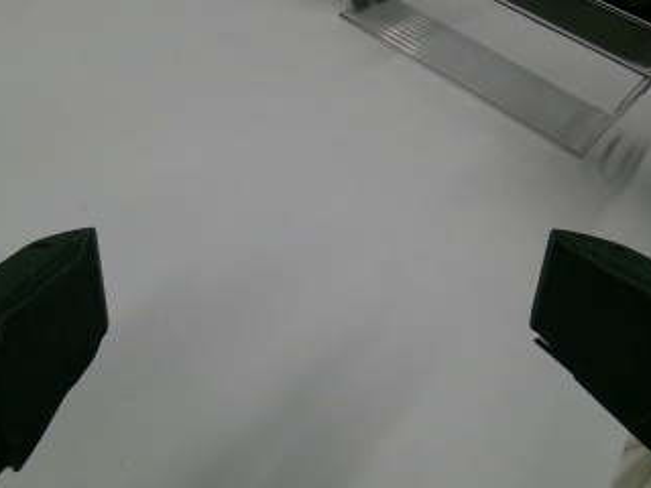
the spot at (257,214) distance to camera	0.248 m
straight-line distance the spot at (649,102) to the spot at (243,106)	0.416 m
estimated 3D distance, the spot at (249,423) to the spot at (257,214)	0.114 m
